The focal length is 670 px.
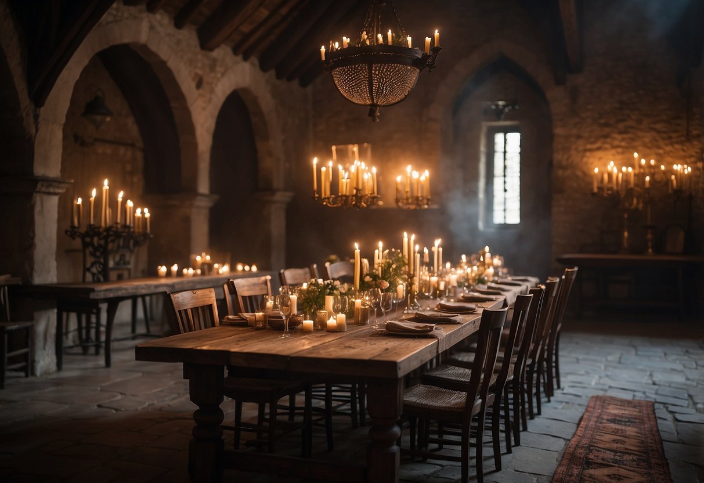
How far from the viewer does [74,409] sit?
454cm

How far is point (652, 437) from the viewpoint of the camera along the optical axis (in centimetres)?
400

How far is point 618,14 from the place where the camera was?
949cm

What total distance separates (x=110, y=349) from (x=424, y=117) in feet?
20.0

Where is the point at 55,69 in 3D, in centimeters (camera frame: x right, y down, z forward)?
(-254, -147, 569)

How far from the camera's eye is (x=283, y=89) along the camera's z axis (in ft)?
33.1

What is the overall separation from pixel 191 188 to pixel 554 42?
5323 mm

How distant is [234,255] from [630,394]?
21.7 ft

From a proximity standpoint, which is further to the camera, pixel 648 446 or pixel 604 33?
pixel 604 33

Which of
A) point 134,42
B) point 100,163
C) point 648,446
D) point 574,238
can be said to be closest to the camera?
point 648,446

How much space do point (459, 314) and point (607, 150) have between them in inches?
260

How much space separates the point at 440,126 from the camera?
10.3m

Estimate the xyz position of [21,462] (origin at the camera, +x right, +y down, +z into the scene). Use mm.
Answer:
(-1729, 1156, 3484)

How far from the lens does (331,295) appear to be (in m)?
3.57

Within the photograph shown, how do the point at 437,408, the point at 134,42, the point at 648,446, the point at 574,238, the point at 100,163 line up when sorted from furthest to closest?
the point at 574,238, the point at 100,163, the point at 134,42, the point at 648,446, the point at 437,408

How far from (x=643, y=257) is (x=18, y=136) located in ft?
24.2

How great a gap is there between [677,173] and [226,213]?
6524 millimetres

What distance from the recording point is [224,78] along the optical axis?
850 cm

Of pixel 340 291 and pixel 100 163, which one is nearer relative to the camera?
pixel 340 291

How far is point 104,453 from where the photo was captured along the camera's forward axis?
3.64m

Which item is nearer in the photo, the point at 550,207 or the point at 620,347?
the point at 620,347

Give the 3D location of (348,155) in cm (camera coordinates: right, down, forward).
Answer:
(-6, -136, 1060)

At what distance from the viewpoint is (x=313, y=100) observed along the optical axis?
10.9 meters
